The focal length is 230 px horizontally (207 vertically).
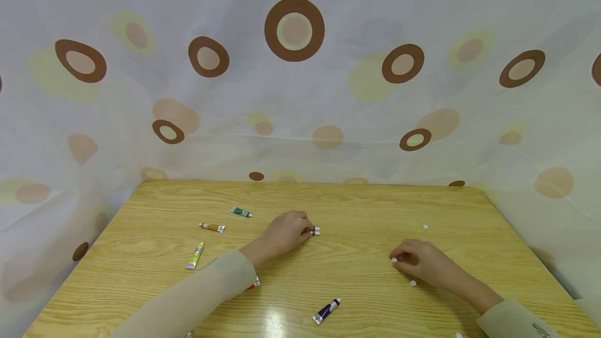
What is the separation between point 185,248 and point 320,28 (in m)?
0.555

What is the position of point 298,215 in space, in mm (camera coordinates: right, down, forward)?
(7, 106, 489)

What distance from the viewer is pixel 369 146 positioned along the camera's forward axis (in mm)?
575

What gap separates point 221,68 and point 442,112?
0.470 m

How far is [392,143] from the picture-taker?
56.7cm

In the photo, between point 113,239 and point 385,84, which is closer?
point 385,84

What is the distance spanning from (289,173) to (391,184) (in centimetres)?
30.2

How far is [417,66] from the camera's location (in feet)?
1.417

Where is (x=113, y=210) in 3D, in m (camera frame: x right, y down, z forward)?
(-0.465, 0.115, 0.596)

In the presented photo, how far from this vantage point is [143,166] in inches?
25.03

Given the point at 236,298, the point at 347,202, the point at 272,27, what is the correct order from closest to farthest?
the point at 272,27
the point at 236,298
the point at 347,202

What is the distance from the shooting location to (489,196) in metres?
0.632

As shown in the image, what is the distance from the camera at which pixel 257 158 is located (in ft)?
2.029

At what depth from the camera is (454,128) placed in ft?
1.763

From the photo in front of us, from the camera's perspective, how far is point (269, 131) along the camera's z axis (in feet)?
1.781

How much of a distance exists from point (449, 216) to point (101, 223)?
2.844 ft

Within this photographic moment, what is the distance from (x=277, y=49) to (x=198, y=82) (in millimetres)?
169

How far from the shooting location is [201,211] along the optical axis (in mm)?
597

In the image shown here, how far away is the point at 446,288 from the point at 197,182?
0.643 m

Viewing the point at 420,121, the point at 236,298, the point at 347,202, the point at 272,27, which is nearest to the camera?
the point at 272,27

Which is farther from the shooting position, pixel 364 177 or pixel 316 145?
pixel 364 177

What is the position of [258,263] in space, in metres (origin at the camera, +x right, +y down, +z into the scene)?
(-0.067, 0.191, 0.426)

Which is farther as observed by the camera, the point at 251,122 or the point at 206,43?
the point at 251,122
